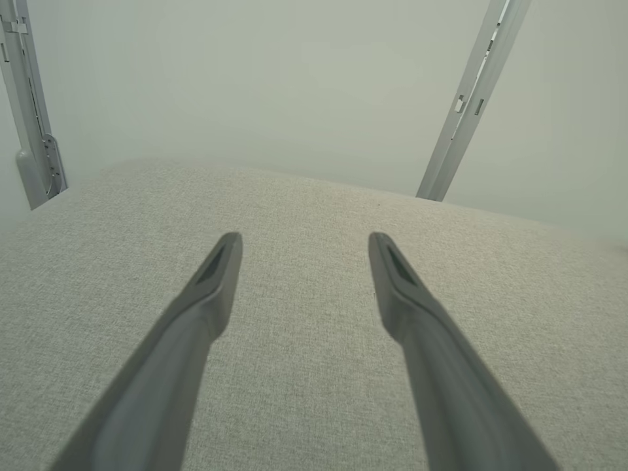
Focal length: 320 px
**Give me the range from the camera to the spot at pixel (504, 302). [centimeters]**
I'd estimate 32.2 centimeters.

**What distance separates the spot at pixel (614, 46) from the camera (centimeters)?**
Roughly 64.5 centimeters from the viewpoint.

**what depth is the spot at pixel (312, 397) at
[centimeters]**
Maybe 21.5 centimeters.

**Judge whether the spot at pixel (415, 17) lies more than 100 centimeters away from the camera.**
no

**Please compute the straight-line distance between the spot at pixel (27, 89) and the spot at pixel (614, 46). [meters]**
Around 1.283 meters, point to point.

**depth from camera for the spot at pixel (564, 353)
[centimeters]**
Close to 28.5 centimeters.

